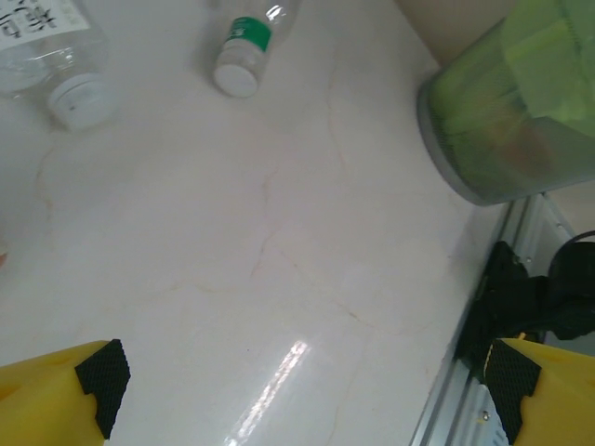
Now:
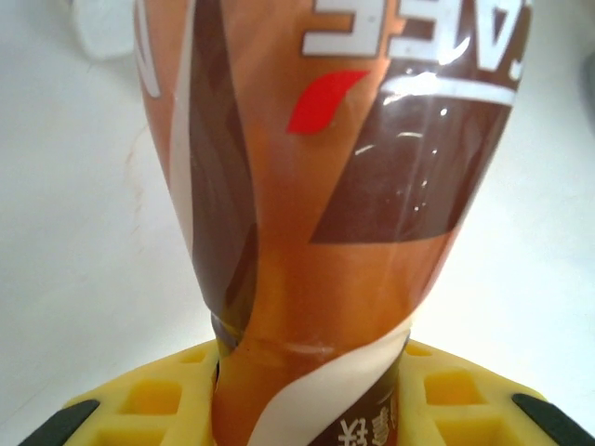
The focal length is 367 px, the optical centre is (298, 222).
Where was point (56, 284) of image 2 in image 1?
out of view
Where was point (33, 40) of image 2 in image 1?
out of view
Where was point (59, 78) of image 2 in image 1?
out of view
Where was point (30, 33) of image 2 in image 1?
out of view
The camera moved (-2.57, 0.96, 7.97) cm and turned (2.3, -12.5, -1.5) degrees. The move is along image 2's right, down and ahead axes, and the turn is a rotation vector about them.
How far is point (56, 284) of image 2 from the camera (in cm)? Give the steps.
Same point in image 1: out of view, so can't triangulate
Depth by eye ≈ 15.9 cm
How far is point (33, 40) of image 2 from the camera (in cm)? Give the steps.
Same point in image 1: out of view, so can't triangulate
Depth by eye ≈ 18.8 cm
